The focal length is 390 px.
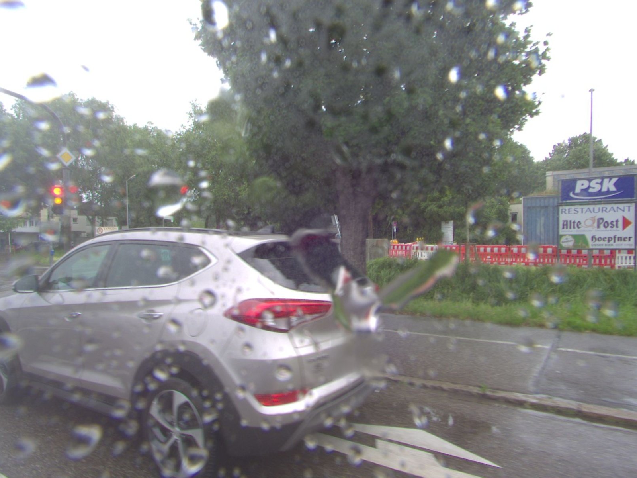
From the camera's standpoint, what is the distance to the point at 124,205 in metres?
43.2

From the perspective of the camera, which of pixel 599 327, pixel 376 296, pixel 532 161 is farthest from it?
pixel 532 161

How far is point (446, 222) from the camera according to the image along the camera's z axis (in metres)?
32.9

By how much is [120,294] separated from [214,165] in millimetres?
58768

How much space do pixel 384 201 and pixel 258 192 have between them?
38.9 meters

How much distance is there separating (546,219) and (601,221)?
15238 millimetres

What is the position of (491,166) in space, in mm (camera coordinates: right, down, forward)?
(3431, -1379, 7883)

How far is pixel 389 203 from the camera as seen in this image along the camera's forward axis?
9461 mm

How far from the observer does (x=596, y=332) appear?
6352 mm

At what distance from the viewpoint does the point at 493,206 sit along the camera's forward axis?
108 ft

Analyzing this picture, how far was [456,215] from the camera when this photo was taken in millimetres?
32103

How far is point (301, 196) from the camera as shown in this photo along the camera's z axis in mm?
9172

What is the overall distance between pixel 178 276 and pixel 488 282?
41.0 feet

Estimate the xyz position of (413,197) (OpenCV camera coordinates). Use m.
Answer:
(1.91, -0.80, 7.94)

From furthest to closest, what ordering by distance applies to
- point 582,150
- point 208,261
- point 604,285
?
point 582,150 > point 604,285 > point 208,261

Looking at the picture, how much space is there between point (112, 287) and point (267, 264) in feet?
5.03

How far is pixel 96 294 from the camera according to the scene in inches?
118

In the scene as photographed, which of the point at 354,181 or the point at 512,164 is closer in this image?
the point at 354,181

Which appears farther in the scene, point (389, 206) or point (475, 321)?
point (389, 206)

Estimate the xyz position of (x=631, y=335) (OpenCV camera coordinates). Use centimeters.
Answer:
(478, 141, 606)

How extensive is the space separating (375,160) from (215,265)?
638 cm

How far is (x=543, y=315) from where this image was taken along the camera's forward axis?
7164 millimetres

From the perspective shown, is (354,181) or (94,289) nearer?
(94,289)
